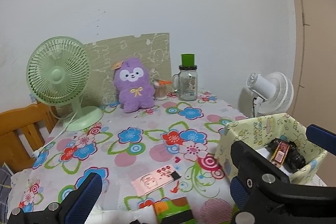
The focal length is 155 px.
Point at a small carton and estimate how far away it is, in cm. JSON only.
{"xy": [281, 153], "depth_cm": 23.7}
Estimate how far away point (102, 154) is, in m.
0.367
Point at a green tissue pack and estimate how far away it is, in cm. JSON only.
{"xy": [178, 218], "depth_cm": 19.9}
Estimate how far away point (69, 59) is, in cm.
33.8
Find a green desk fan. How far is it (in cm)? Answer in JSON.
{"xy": [59, 79], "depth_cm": 34.3}
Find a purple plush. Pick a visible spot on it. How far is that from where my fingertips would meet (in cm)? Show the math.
Where the fingertips would meet: at (164, 170), depth ≈ 13.1 cm
Purple plush: at (135, 84), depth ≈ 53.5 cm
Forward = object depth - fingertip depth = 53.5 - 13.1 = 40.4 cm
Right of the fingertips ≈ -10.9 cm
Down from the fingertips ≈ -19.7 cm
Distance = √(forward² + right² + down²) = √(40.4² + (-10.9)² + (-19.7)²) = 46.2 cm
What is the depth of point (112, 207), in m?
0.241
